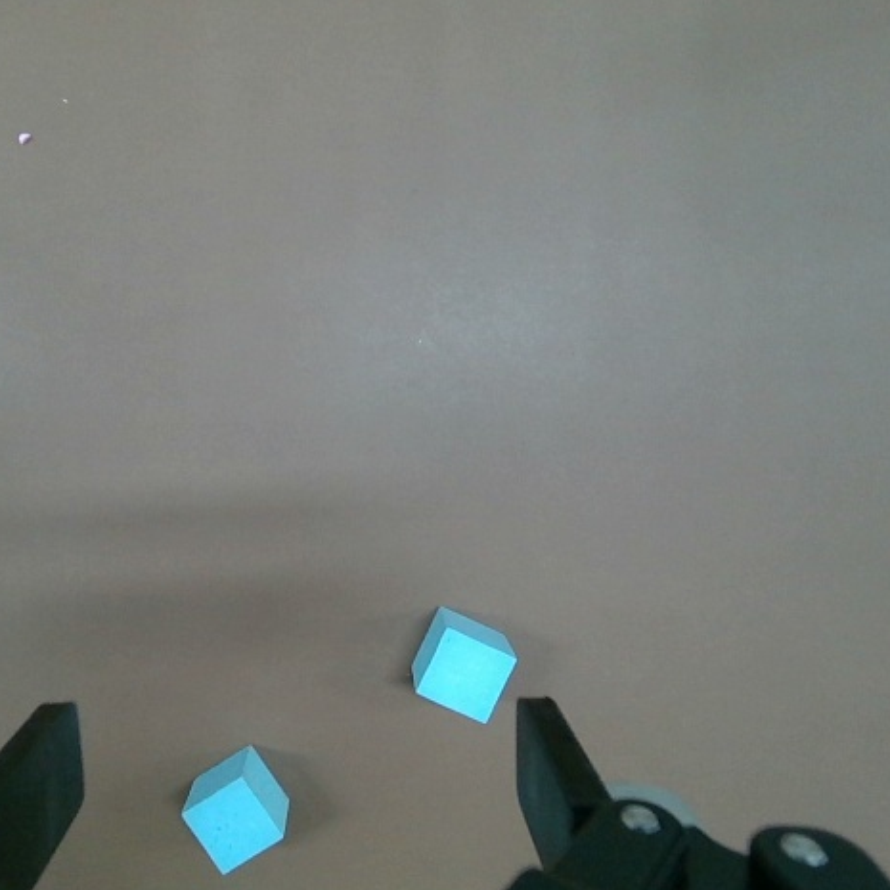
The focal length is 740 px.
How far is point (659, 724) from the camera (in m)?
0.635
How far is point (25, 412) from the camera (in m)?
0.628
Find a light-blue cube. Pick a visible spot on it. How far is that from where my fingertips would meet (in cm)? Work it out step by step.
Where the fingertips would meet: at (300, 709), depth: about 16.4 cm
Light-blue cube: at (236, 810), depth: about 58.3 cm
Forward = object depth - fingertip depth = 58.3 - 16.4 = 41.9 cm
Right of the fingertips: about -7.9 cm
Down from the fingertips: about 23.4 cm
Distance = sqrt(forward^2 + right^2 + down^2) = sqrt(41.9^2 + (-7.9)^2 + 23.4^2) = 48.6 cm
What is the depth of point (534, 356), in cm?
61.7
